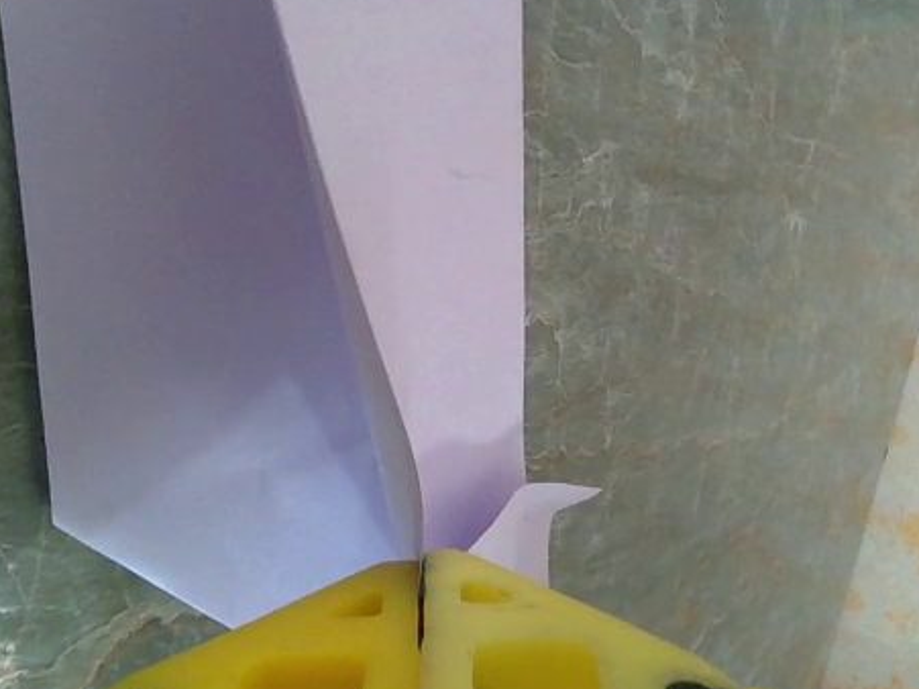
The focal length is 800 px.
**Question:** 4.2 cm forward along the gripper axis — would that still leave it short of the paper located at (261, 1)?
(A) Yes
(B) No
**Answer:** (A)

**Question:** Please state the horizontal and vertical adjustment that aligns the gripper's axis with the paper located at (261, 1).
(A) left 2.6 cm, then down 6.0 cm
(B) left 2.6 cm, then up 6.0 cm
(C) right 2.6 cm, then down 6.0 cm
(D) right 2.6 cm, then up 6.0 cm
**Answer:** (B)

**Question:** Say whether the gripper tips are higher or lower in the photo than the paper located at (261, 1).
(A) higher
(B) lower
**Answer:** (B)

